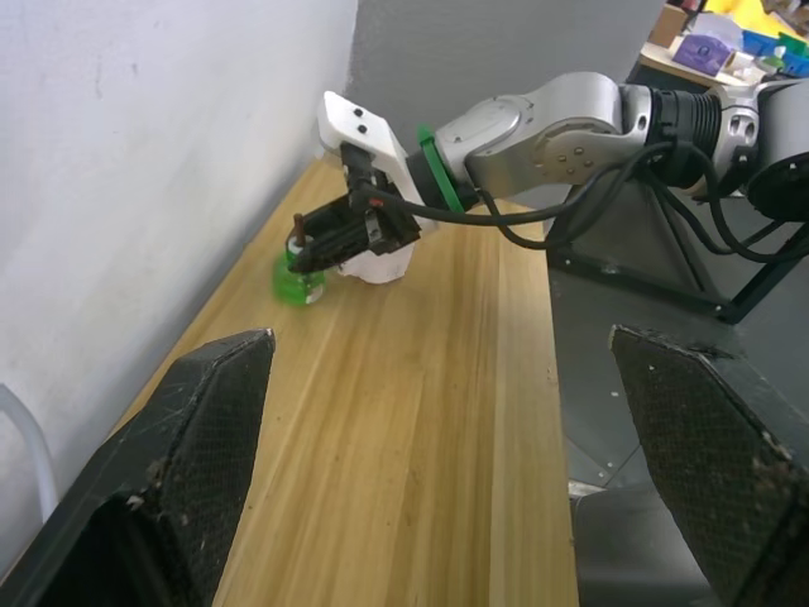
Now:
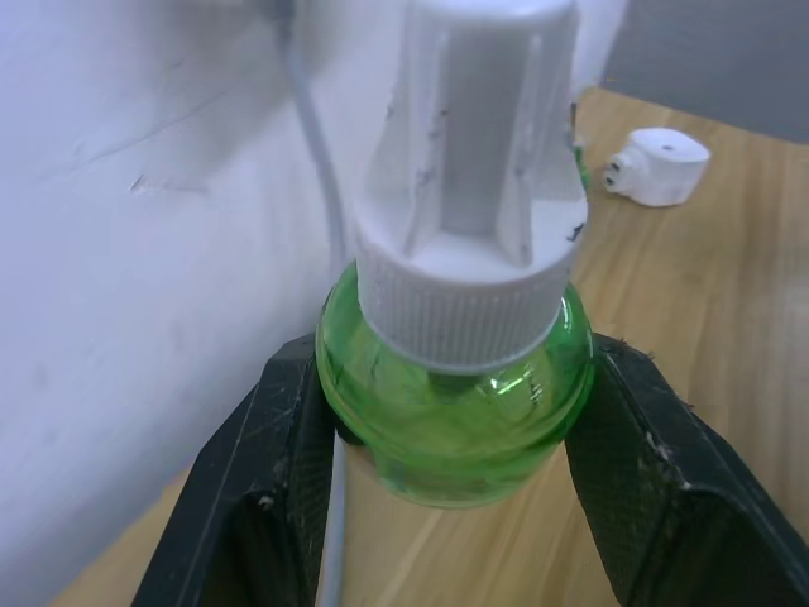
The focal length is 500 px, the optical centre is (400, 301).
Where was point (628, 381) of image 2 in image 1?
on the gripper
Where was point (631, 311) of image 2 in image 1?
[360, 403]
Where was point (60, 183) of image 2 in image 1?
out of view
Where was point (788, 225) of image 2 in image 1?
[483, 288]
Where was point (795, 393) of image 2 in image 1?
[485, 452]
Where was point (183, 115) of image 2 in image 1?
out of view
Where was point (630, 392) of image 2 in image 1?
on the gripper
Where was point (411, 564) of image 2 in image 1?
out of view
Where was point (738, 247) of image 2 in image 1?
[447, 316]
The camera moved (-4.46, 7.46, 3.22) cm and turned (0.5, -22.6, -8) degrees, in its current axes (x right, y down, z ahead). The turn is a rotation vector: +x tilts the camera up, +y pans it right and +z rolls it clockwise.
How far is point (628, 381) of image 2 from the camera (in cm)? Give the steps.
Same point in image 1: it moves with the camera, so can't triangulate
Depth: about 7.0 cm
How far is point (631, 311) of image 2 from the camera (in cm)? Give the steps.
Same point in image 1: (360, 403)
Lens distortion: small
Without the rotation = (360, 403) rotated by (-0.5, 22.6, 8) degrees = (547, 419)
Disparity in y = 419 - 311 = 108 px
Pixels from centre = 419 - 301 = 118 px
Depth = (focal length * move down - pixels from centre * move ahead) / disparity = (500 * 7.46 - 118 * 3.22) / 108 = (3730 - 379.96) / 108 = 3350.04 / 108 = 31.0 cm
